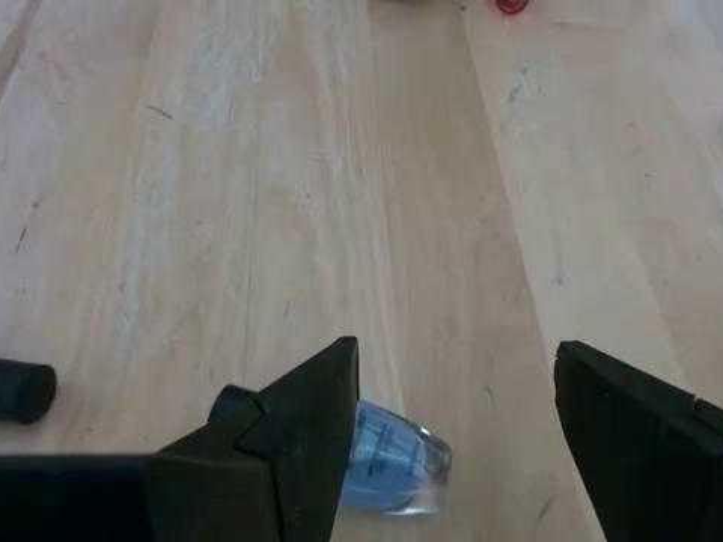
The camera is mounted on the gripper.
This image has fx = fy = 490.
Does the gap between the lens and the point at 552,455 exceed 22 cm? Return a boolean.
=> false
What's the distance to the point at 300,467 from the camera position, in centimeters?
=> 6.8 cm
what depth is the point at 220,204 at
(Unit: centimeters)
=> 17.3 cm
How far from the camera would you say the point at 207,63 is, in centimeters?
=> 20.8 cm
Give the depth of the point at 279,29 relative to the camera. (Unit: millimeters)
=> 222 mm
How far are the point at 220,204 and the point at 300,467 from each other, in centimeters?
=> 12.3 cm
